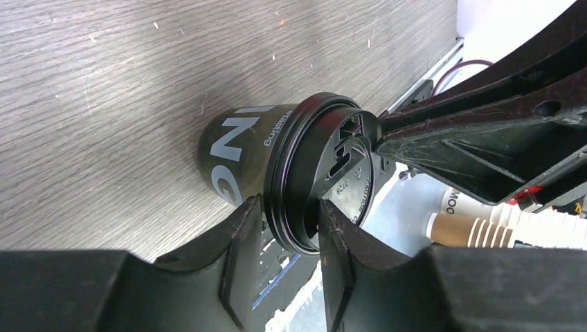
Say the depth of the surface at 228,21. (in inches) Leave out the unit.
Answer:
8.0
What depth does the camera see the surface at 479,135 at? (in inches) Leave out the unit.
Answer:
6.1
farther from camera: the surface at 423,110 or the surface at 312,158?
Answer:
surface at 423,110
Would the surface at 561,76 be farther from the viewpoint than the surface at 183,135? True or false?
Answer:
False.
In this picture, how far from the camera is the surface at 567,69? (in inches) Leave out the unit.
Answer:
5.8
